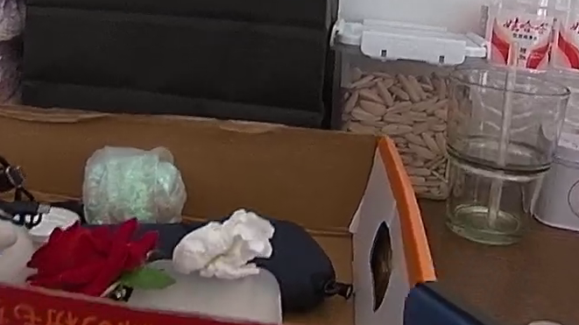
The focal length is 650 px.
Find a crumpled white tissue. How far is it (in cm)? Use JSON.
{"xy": [222, 242], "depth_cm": 25.9}
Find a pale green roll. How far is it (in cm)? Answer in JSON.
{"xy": [132, 186], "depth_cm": 36.6}
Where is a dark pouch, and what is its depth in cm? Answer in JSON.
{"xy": [299, 260], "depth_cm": 32.4}
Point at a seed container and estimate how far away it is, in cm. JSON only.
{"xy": [394, 84], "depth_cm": 47.0}
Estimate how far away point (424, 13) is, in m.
0.555
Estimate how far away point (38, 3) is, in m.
0.537
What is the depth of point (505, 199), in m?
0.405
